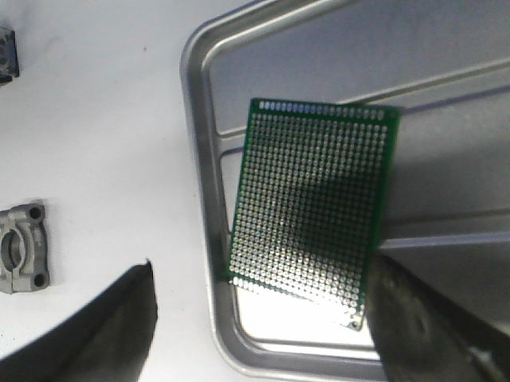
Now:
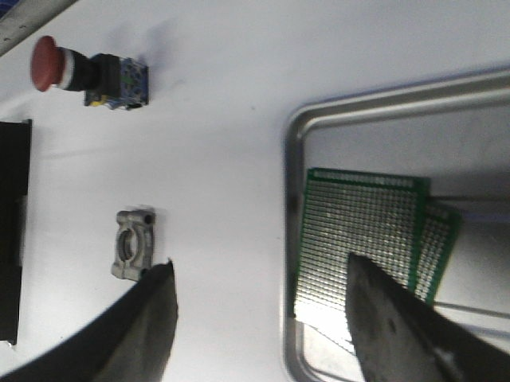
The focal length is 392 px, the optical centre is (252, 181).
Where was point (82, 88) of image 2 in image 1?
out of view
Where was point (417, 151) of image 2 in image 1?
[340, 51]
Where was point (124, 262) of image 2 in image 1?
[12, 271]
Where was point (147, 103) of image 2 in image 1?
[17, 75]
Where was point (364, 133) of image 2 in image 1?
[277, 45]
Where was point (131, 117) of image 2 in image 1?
[1, 96]
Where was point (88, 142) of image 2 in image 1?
out of view
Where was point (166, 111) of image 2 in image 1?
[42, 77]
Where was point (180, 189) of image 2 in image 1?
[70, 167]
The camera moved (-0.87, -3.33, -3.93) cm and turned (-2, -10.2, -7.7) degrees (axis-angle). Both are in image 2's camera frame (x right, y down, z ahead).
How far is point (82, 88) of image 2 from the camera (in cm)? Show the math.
Match in image 1: out of view, so can't triangulate
Estimated depth ~ 29.0 cm
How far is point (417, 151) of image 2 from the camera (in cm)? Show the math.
Match in image 1: (340, 51)
Lens distortion: small
Without the rotation = (340, 51) rotated by (2, 10.2, 7.7) degrees = (438, 46)
Disparity in y = 46 - 151 = -105 px
Pixels from centre = 46 - 181 = -135 px
Depth = (focal length * move down - pixels from centre * move ahead) / disparity = (392 * (-3.33) - (-135) * (-3.93)) / (-105) = (-1305.36 - 530.55) / (-105) = -1835.91 / (-105) = 17.5 cm
